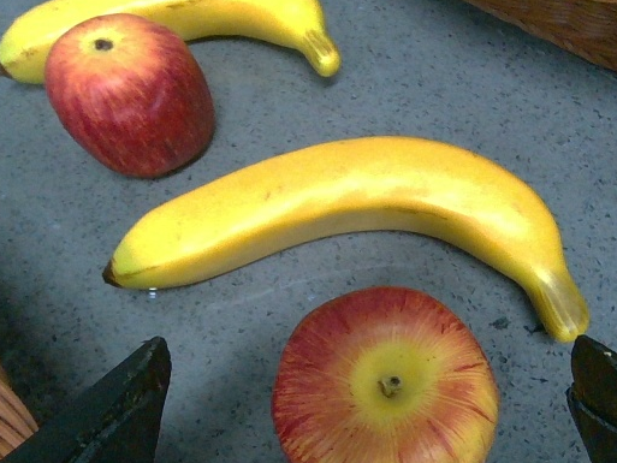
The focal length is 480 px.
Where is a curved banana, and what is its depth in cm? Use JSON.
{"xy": [405, 183], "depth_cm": 19.0}
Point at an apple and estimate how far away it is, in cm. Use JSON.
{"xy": [386, 402], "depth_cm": 12.6}
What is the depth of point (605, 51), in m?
0.24
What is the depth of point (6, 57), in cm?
25.6
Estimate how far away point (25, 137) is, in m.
0.26
